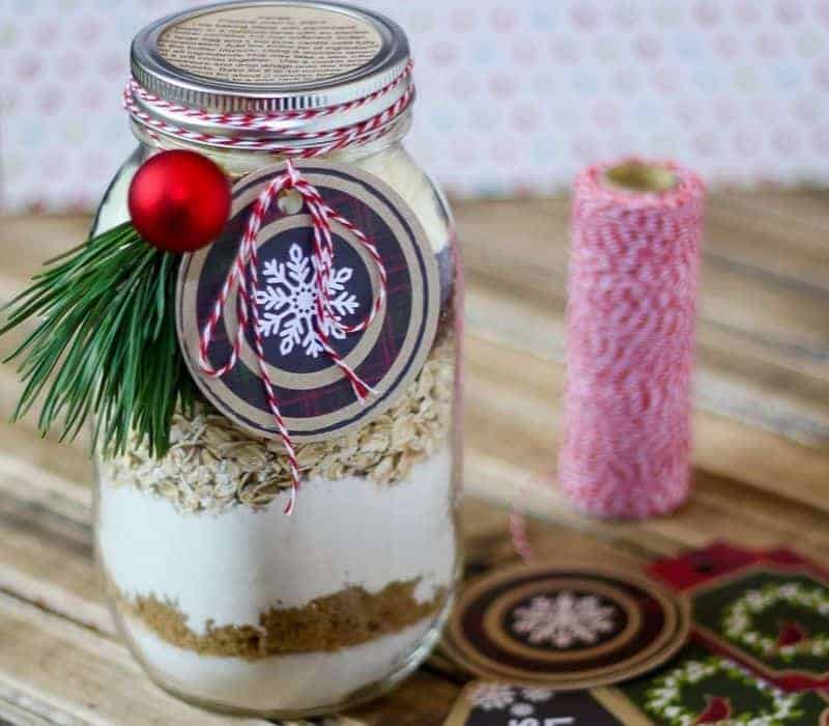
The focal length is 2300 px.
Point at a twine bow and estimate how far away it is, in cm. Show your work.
Pixel: (291, 179)
Opposite edges: (269, 111), (291, 509)
Size in the image = √((291 - 269)² + (509 - 111)²) = 399 px
Real size ≈ 10.0 cm
Depth = focal length × real size / size in the image = 2300 × 10.0 / 399 = 57.6 cm
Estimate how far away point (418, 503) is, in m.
0.624
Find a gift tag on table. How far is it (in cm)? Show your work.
Pixel: (565, 626)
Opposite edges: (447, 629), (687, 622)
Size in the image = √((687 - 447)² + (629 - 622)²) = 240 px
Real size ≈ 7.1 cm
Depth = focal length × real size / size in the image = 2300 × 7.1 / 240 = 68.0 cm
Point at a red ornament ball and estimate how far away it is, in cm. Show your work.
Pixel: (179, 200)
Opposite edges: (144, 239), (215, 164)
Size in the image = √((215 - 144)² + (239 - 164)²) = 103 px
Real size ≈ 2.5 cm
Depth = focal length × real size / size in the image = 2300 × 2.5 / 103 = 55.8 cm
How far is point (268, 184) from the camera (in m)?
0.573
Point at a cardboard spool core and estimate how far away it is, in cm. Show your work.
Pixel: (640, 177)
Opposite edges: (604, 174), (676, 179)
Size in the image = √((676 - 604)² + (179 - 174)²) = 72 px
Real size ≈ 2.2 cm
Depth = focal length × real size / size in the image = 2300 × 2.2 / 72 = 70.3 cm
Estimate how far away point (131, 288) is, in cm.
57.8
